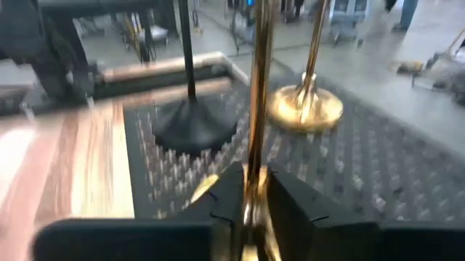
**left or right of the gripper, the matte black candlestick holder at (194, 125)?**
left

